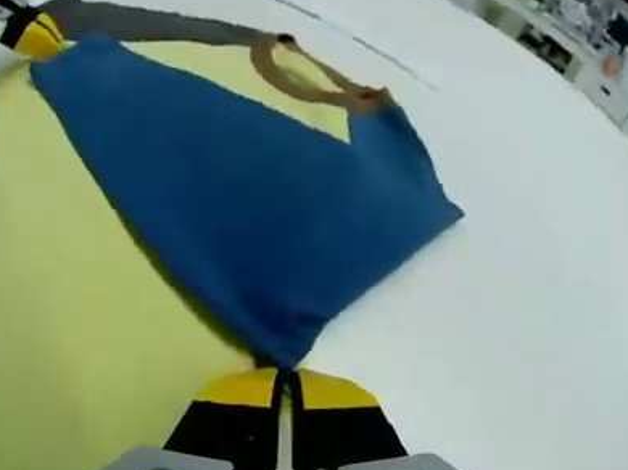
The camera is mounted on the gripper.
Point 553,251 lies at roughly 197 millimeters from the camera.
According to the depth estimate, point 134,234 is 141 millimeters from the camera.
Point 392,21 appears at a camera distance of 418 millimeters.
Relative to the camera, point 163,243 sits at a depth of 140 millimeters.
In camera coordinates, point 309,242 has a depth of 155 millimeters.
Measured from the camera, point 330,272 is 151 millimeters away.
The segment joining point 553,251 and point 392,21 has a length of 393 millimeters.
